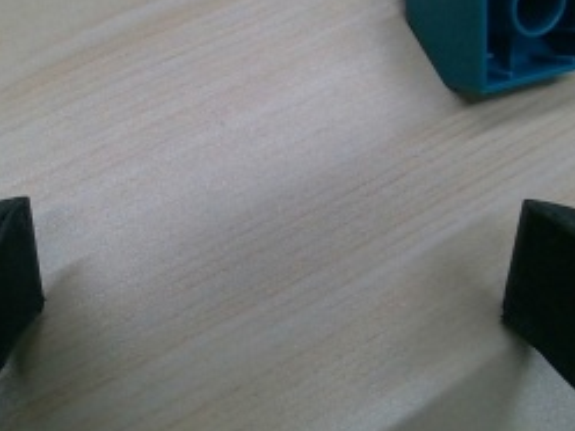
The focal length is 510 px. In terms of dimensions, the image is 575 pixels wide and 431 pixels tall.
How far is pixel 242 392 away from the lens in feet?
0.299

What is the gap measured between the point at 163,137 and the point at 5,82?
4.2 cm

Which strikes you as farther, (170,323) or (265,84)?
(265,84)

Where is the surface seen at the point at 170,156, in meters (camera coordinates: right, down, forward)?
(-0.026, -0.013, 0.109)

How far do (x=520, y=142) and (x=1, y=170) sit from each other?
0.116m

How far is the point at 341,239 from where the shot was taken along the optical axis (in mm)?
105

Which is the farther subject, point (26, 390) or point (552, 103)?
point (552, 103)

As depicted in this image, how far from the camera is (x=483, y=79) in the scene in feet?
0.372

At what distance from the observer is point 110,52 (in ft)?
0.393

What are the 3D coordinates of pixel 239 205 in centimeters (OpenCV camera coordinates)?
(-1.0, -0.2, 10.6)

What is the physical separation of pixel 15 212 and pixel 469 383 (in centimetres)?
8.5

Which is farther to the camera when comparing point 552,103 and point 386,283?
point 552,103

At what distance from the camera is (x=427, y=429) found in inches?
3.64

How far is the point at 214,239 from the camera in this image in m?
0.102

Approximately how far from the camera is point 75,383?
8.8cm

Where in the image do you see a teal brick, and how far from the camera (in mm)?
[513, 10], 111 mm

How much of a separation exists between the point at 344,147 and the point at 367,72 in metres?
0.023

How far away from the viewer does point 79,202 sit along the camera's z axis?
0.336 feet
